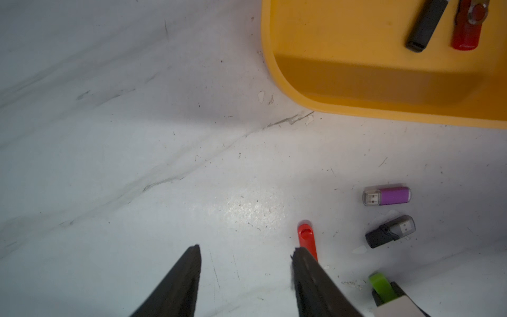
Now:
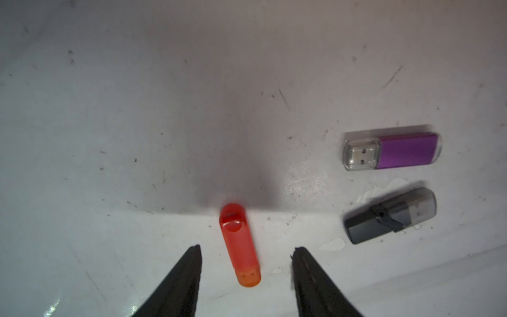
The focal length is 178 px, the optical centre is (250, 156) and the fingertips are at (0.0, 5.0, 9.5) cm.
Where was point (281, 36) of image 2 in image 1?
[332, 146]
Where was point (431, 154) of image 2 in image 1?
[407, 197]
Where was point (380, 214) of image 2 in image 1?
[385, 229]
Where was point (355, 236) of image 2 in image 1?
[372, 243]
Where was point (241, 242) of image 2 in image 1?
[309, 246]
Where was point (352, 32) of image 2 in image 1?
[363, 144]
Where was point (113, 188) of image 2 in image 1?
[242, 215]
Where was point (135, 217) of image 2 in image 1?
[250, 232]
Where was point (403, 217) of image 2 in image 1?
[398, 232]
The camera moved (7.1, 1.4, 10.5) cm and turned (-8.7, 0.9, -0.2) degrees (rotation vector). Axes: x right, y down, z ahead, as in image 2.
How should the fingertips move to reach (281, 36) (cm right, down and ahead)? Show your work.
Match in image 1: (332, 146)
Lens distortion: small
With the camera's turn undone = (332, 146) rotated by (8.7, -0.9, 0.2) degrees = (330, 119)
Shift in y = 119 − 36 = 83 px
Pixels from centre = 119 − 156 = -37 px
Depth = (focal length × move down − pixels from centre × move ahead) ÷ shift = (178 × 1.4 − (-37) × 10.5) ÷ 83 = (249.2 − (-388.5)) ÷ 83 = 637.7 ÷ 83 = 7.7 cm
Right of the camera ≈ 1.4 cm
Down from the camera ≈ -4.8 cm
Offset = (right, down, depth) − fingertips = (1.4, -4.8, 7.7) − (0.0, 5.0, 9.5) = (1.4, -9.8, -1.8) cm
Between the fingers? no
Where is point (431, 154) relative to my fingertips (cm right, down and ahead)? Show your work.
Match in image 1: (407, 197)
Lens distortion: small
With the camera's turn undone = (407, 197) rotated by (8.7, -0.9, 0.2) degrees = (399, 169)
Shift in x = 399 − 431 = -32 px
Pixels from centre = 399 − 250 = 149 px
Depth = (focal length × move right − pixels from centre × move ahead) ÷ shift = (178 × 7.1 − 149 × 10.5) ÷ (-32) = (1263.8 − 1564.5) ÷ (-32) = -300.7 ÷ (-32) = 9.4 cm
Right of the camera = (x − centre x) × depth ÷ focal length = (431 − 250) × 9.4 ÷ 178 = 9.6 cm
Down from the camera = (y − centre y) × depth ÷ focal length = (154 − 156) × 9.4 ÷ 178 = -0.1 cm
Offset = (right, down, depth) − fingertips = (9.6, -0.1, 9.4) − (0.0, 5.0, 9.5) = (9.6, -5.1, -0.1) cm
Between the fingers? no
